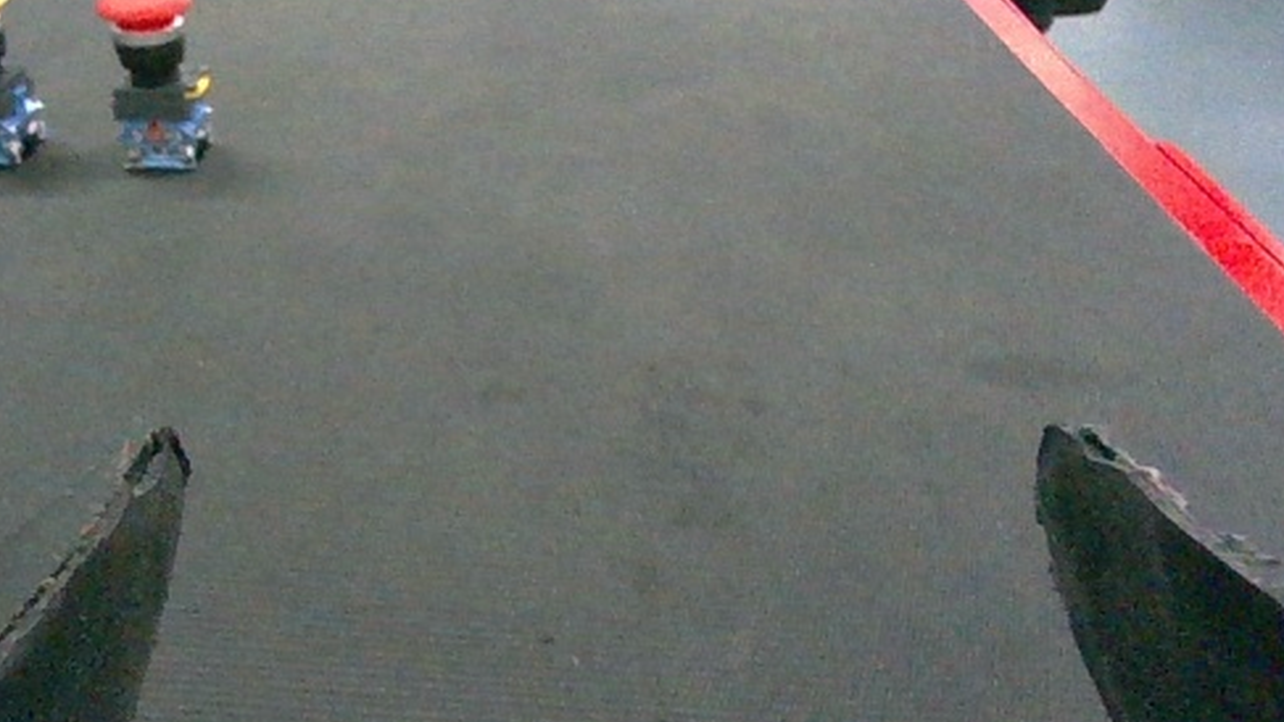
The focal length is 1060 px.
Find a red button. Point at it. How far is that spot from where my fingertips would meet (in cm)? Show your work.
Where the fingertips would meet: pixel (605, 478), depth ≈ 10.1 cm
Red button: pixel (141, 3), depth ≈ 44.5 cm
Ahead = object depth - fingertip depth = 44.5 - 10.1 = 34.4 cm
Right of the fingertips ≈ -16.4 cm
Down from the fingertips ≈ -12.2 cm
Straight-line distance = √(ahead² + right² + down²) = √(34.4² + (-16.4)² + (-12.2)²) = 40.0 cm
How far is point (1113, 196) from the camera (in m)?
0.483
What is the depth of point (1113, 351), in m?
0.380
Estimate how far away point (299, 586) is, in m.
0.285
